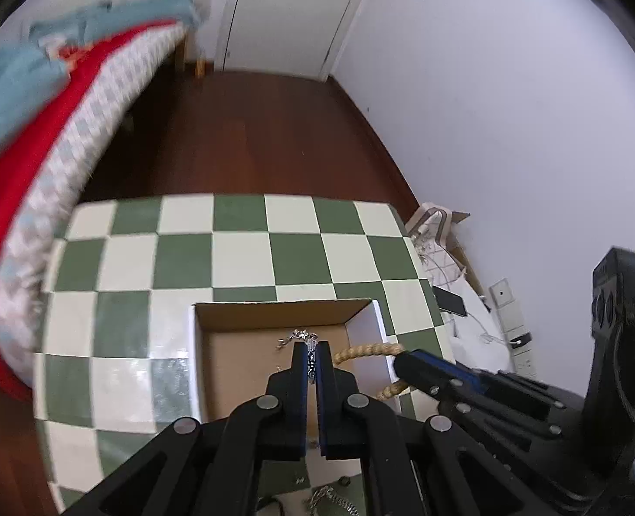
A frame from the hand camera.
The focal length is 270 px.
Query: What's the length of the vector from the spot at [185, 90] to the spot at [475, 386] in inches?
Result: ~74 inches
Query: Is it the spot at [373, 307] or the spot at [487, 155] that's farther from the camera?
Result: The spot at [487, 155] lies farther out.
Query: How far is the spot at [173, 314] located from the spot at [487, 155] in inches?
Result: My estimate is 41 inches.
